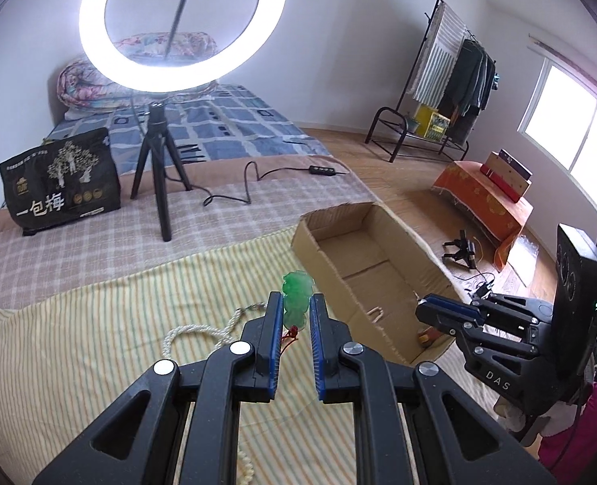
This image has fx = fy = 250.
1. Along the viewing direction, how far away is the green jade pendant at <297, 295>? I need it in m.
0.119 meters
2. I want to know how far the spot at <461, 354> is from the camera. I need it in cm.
30.8 centimeters
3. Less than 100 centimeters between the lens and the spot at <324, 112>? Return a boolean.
False
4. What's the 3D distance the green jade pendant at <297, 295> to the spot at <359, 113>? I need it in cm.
222.1 centimeters
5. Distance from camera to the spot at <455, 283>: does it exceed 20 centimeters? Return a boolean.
True
